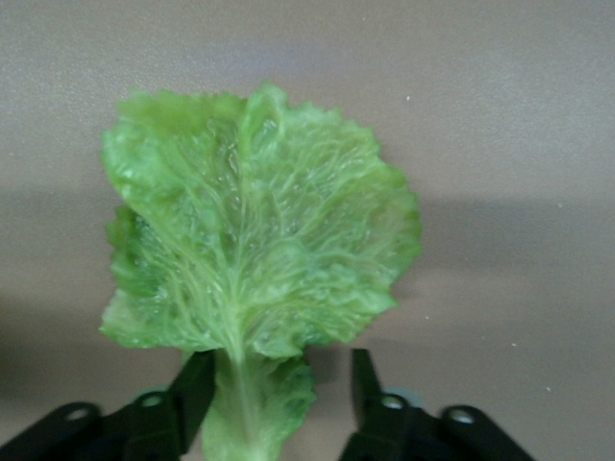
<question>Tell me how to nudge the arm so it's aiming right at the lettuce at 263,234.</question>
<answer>Left 0.4cm, up 6.4cm</answer>
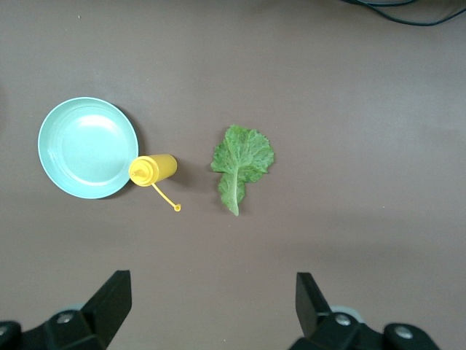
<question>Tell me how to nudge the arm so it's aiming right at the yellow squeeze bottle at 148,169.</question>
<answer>Left 11.7cm, up 3.9cm</answer>
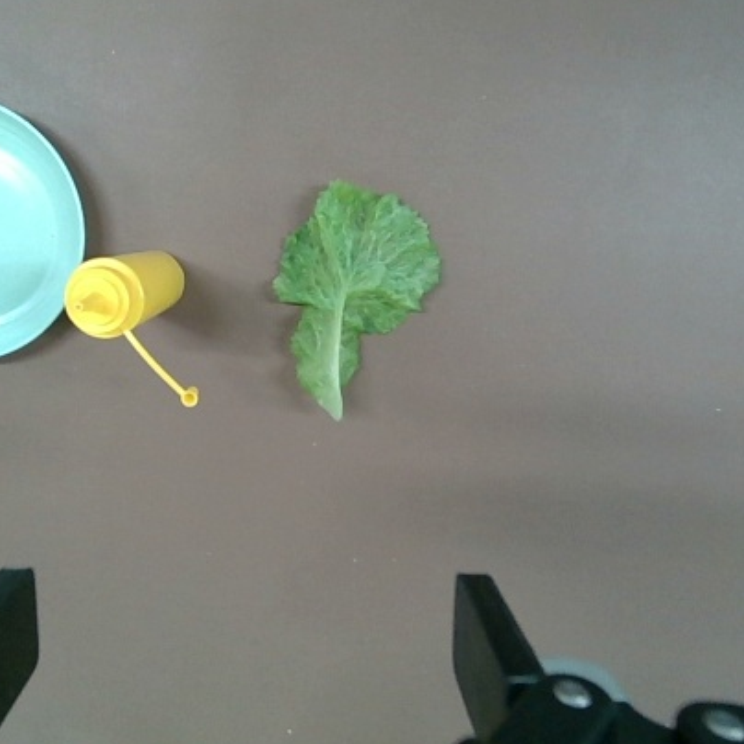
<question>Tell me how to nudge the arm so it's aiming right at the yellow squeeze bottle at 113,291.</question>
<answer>Left 9.2cm, up 5.4cm</answer>
